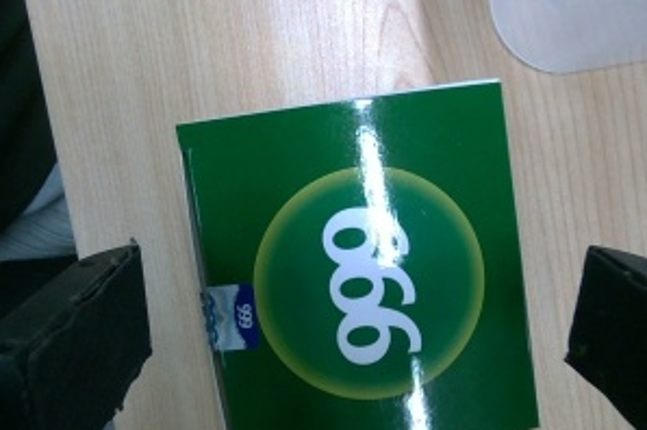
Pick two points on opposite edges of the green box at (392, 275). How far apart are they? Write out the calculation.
Real size ~ 7.4 cm
Edges: (205, 304), (519, 257)
Apparent size = sqrt((519 - 205)**2 + (304 - 257)**2) = 317 px
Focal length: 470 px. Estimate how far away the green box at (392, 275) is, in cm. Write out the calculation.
Depth = focal length * real size / apparent size = 470 * 7.4 / 317 = 11.0 cm
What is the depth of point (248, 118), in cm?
10.6
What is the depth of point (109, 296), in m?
0.079
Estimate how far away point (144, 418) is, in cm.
18.3
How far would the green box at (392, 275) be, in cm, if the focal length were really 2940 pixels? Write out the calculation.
Depth = focal length * real size / apparent size = 2940 * 7.4 / 317 = 68.6 cm
